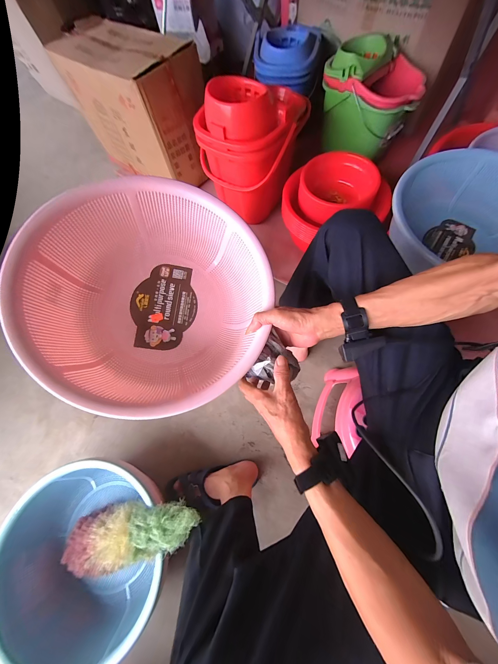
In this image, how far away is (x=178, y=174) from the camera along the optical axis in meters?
0.960

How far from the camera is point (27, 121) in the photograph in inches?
56.85

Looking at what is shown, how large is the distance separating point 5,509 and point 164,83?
141.5 cm

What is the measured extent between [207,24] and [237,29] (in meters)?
0.191

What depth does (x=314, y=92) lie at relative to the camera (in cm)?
92.4

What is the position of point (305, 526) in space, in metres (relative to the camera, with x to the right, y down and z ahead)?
(0.091, 0.311, 0.376)

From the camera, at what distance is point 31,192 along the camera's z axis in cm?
117.9

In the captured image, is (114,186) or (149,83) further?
(149,83)

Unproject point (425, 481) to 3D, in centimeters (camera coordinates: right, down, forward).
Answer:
(23.7, 20.1, 31.5)

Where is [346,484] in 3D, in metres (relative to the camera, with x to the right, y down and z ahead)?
(0.138, 0.214, 0.330)

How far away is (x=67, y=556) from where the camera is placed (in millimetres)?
579

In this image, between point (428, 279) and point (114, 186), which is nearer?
point (428, 279)

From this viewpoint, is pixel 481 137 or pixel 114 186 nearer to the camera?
pixel 114 186

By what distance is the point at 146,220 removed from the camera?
0.465 metres

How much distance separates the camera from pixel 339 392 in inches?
30.25

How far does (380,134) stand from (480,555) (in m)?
1.259

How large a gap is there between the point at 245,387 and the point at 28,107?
224.8cm

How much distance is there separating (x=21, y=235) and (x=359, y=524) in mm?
598

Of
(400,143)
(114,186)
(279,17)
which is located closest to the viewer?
(114,186)

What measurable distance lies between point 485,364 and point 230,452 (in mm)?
650

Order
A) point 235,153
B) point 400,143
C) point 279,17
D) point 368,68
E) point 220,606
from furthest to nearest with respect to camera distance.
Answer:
1. point 279,17
2. point 400,143
3. point 368,68
4. point 235,153
5. point 220,606

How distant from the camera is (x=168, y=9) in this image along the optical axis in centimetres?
109.2

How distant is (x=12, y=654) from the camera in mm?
472
